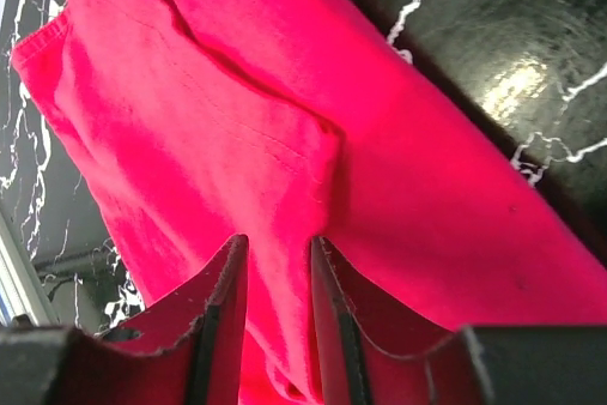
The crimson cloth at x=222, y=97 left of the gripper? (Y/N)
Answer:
Y
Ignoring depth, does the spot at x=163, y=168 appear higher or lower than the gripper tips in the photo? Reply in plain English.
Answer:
In the photo, the spot at x=163, y=168 appears higher than the gripper tips.
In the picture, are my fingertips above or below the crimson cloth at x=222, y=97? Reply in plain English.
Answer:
In the picture, the fingertips are below the crimson cloth at x=222, y=97.
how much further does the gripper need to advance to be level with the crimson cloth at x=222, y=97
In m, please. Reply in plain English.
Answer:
Along the tool axis, the crimson cloth at x=222, y=97 sits beyond the tool tip by 0.054 m.
